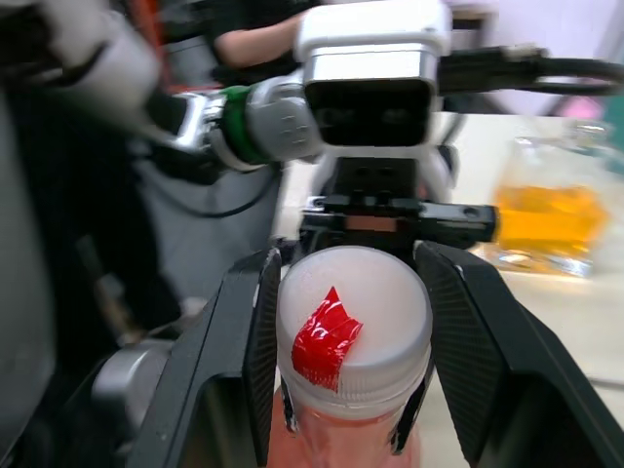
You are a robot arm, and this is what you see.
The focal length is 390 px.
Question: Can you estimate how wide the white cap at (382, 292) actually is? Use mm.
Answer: 33mm

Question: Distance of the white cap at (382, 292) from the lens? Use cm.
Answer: 8.8cm

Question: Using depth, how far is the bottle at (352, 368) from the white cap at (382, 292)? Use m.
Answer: 0.020m

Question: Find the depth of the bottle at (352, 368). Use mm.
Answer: 75mm

